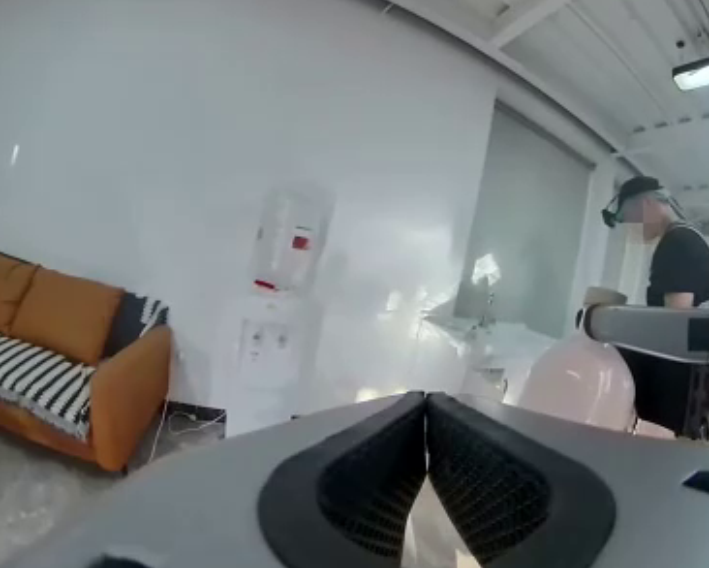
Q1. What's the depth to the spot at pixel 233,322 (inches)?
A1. 62.5 inches

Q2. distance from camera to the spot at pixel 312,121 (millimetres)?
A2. 1513 millimetres

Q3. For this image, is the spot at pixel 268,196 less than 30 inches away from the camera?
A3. no

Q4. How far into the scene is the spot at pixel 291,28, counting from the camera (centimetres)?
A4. 137.9 centimetres

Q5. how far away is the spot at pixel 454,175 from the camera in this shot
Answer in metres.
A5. 1.744 metres

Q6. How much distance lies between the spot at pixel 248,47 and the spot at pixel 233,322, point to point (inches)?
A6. 60.2 inches

